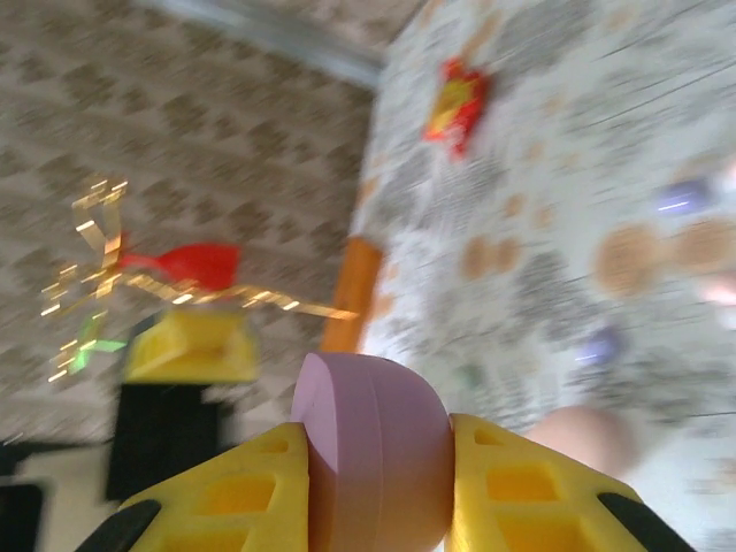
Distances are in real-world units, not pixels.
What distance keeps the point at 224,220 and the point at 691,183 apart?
2.153 ft

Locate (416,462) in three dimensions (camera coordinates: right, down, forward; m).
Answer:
(0.008, 0.033, 0.078)

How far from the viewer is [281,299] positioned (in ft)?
2.02

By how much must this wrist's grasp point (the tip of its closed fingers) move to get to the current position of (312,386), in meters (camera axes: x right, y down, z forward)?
(-0.014, -0.012, 0.001)

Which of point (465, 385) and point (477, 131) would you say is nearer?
point (465, 385)

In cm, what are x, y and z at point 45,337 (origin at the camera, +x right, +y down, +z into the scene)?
(-46.9, 8.9, 63.9)

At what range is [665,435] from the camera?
0.21m

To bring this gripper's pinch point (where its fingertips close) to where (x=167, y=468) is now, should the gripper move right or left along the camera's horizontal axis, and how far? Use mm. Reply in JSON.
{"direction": "left", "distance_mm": 98}

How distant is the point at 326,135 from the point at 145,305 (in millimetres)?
415

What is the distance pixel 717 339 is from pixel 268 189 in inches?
26.63

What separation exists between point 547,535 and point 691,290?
201 mm

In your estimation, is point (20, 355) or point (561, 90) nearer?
point (561, 90)

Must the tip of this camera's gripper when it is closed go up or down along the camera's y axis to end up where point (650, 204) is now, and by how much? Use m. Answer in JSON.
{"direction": "up", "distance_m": 0.074}

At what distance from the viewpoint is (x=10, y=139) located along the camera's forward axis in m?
0.63

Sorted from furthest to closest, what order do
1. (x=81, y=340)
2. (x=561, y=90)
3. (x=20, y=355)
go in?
1. (x=20, y=355)
2. (x=81, y=340)
3. (x=561, y=90)

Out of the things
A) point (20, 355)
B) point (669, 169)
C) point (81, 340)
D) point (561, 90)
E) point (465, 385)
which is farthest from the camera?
point (20, 355)

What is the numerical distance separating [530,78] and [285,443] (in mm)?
369

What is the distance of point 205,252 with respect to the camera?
660mm

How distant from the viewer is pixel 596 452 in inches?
8.35

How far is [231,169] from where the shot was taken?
0.74 m

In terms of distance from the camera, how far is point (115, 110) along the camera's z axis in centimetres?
68.2

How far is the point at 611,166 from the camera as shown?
269mm

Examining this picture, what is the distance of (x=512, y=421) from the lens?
0.30m

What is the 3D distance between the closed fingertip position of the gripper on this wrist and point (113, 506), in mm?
171

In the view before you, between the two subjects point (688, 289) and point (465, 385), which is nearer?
point (688, 289)

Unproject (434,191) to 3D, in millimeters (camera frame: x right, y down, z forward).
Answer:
(68, -91, 486)

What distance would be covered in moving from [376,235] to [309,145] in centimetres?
26.4
